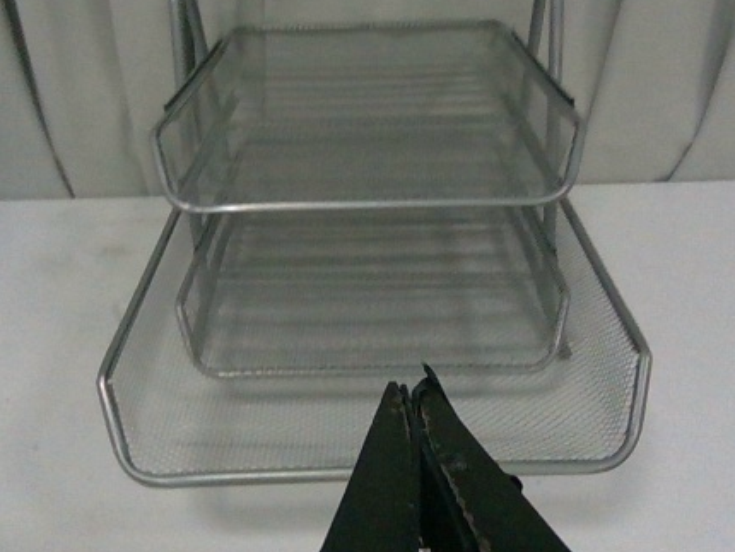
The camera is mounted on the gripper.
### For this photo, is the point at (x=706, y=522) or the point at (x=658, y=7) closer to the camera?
point at (x=706, y=522)

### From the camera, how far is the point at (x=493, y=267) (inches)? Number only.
24

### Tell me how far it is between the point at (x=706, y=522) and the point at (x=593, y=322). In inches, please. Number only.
5

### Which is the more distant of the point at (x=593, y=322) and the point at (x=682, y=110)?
point at (x=682, y=110)

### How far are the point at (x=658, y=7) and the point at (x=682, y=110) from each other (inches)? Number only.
5

